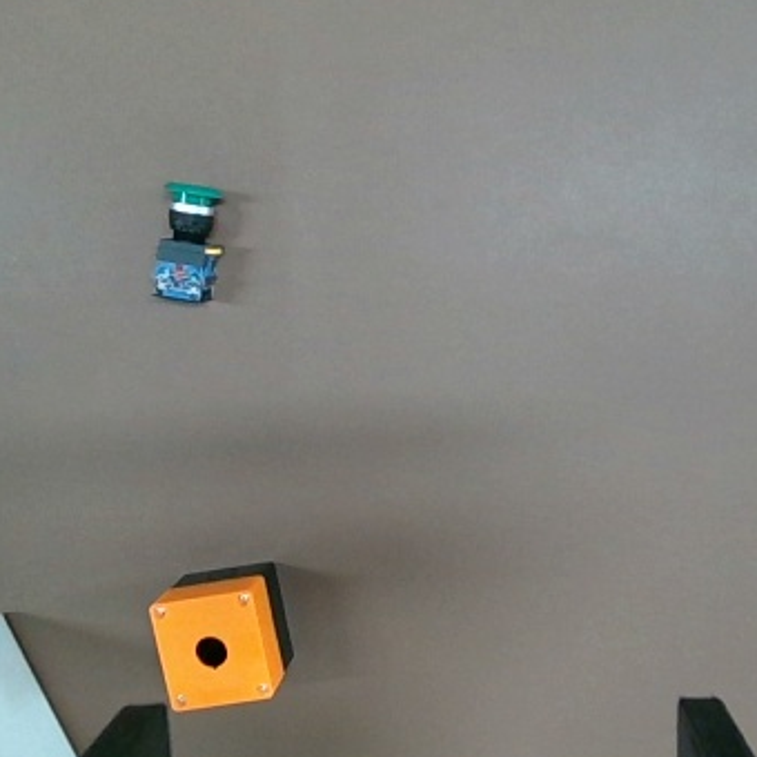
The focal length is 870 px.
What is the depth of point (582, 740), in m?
0.652
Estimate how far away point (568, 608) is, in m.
0.638
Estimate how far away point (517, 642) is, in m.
0.642
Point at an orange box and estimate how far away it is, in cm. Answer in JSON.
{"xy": [221, 626], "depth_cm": 58.0}
